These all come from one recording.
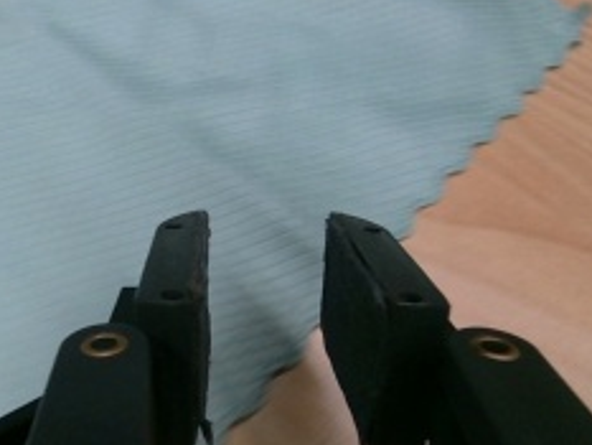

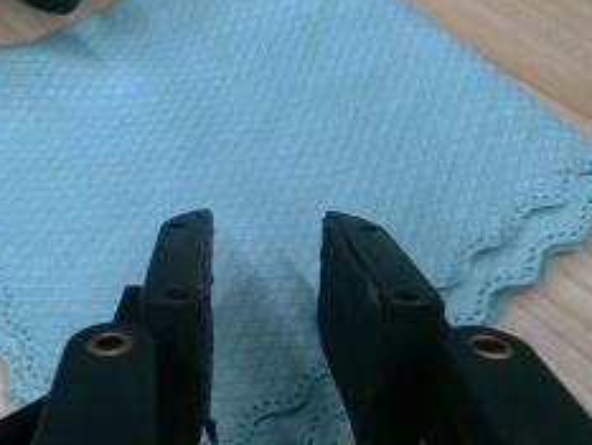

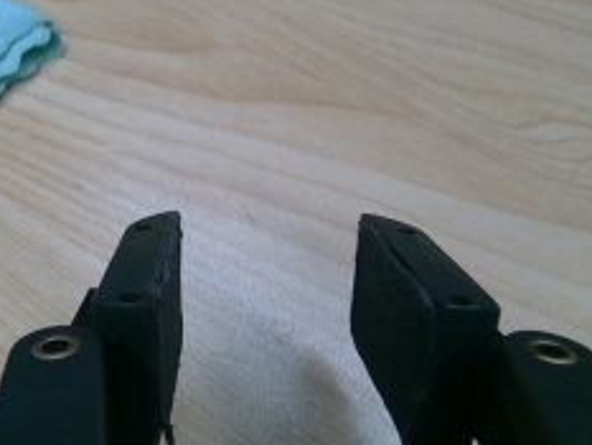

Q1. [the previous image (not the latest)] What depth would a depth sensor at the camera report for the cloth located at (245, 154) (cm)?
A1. 13.5 cm

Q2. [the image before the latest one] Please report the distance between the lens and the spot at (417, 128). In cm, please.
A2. 13.9 cm

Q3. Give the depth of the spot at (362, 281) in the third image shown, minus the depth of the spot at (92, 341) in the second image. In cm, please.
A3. 3.3 cm

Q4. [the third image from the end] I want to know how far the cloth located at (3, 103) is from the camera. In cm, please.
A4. 13.9 cm

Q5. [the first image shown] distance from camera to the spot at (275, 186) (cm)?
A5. 13.8 cm

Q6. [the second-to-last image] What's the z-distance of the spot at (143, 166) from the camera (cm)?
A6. 13.1 cm

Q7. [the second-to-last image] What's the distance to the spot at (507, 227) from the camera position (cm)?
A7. 12.5 cm

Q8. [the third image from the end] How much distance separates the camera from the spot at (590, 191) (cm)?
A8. 15.1 cm

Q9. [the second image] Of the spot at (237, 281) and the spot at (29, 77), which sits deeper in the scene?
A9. the spot at (29, 77)

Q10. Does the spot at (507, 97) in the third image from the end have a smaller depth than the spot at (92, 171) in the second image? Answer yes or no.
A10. no

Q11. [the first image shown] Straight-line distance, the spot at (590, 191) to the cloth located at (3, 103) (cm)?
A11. 15.4 cm

